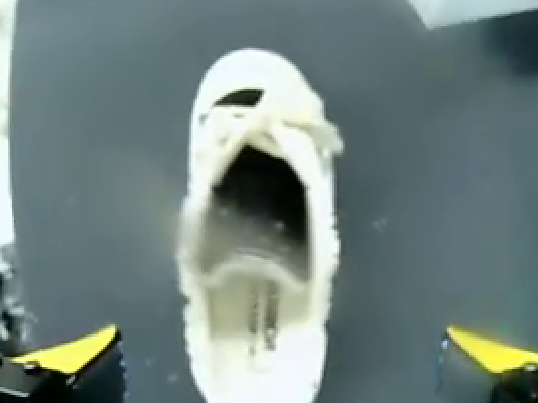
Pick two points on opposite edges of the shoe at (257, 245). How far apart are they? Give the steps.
Physical size: about 8.3 cm
Edges: (178, 236), (336, 255)
Apparent size = sqrt((336 - 178)^2 + (255 - 236)^2) = 159 px
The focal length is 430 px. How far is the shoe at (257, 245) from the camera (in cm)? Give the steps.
Distance from the camera = focal length * physical size / apparent size = 430 * 8.3 / 159 = 22.4 cm
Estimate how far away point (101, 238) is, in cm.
29.6
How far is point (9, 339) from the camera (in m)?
0.81
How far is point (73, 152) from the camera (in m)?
0.32
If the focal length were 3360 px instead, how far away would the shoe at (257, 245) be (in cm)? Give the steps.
Distance from the camera = focal length * physical size / apparent size = 3360 * 8.3 / 159 = 175.4 cm
